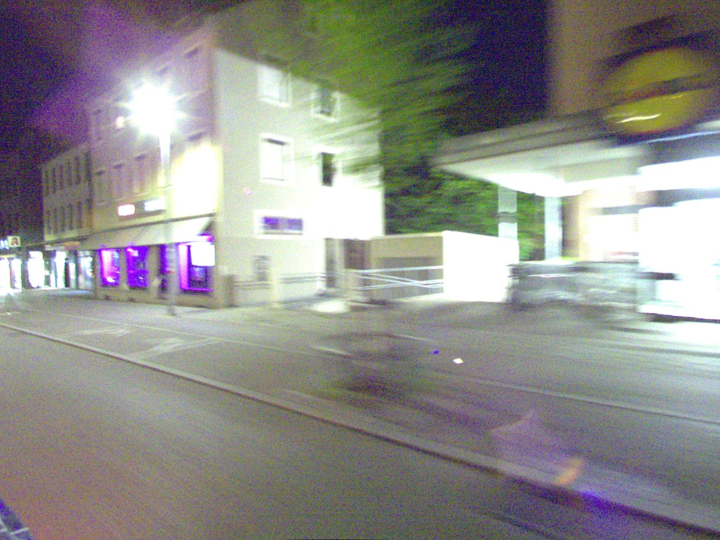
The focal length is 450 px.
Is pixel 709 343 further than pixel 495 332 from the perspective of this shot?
No

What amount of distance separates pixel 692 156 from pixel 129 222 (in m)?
18.9

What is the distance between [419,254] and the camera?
54.7 feet

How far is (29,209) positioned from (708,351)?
139 feet

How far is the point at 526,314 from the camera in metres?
10.0

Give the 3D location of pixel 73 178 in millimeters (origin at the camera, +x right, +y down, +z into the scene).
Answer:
(-20257, -6287, 30751)

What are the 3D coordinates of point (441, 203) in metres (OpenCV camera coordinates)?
(4.00, -3.18, 22.30)

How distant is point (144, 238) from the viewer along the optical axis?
1665cm

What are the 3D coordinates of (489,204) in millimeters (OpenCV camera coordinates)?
(5755, -2865, 20300)

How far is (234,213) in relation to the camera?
14.7m

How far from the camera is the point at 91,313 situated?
15191 mm

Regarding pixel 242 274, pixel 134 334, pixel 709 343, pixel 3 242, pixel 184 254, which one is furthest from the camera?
pixel 3 242

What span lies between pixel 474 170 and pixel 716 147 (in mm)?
4314

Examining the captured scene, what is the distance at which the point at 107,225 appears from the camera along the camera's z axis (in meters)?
20.2

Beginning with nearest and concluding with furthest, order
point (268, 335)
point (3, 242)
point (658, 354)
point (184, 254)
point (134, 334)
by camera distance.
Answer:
point (658, 354)
point (268, 335)
point (134, 334)
point (184, 254)
point (3, 242)

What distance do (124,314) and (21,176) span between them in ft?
95.0

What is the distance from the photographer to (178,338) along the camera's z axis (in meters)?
9.40

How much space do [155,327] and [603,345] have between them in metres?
9.79

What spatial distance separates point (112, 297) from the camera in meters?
20.1

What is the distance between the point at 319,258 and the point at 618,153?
1108 centimetres

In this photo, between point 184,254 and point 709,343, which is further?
point 184,254

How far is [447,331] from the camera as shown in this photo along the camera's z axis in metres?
8.72
